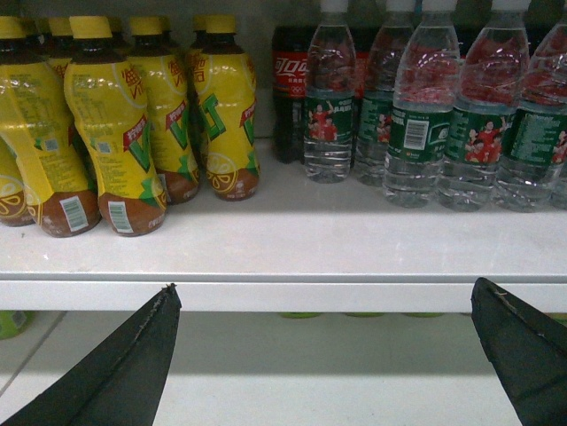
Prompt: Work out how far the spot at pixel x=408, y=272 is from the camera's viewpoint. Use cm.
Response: That's 33.0 centimetres.

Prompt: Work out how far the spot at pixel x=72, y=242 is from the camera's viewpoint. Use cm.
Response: That's 36.3 centimetres.

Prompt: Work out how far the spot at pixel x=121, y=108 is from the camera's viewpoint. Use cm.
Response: That's 31.5 centimetres.

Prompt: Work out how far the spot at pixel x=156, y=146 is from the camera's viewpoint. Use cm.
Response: That's 38.9 centimetres.

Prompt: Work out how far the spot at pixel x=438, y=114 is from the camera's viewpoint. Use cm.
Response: That's 37.4 centimetres.

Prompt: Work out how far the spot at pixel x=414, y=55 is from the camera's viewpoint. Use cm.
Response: That's 36.1 centimetres.

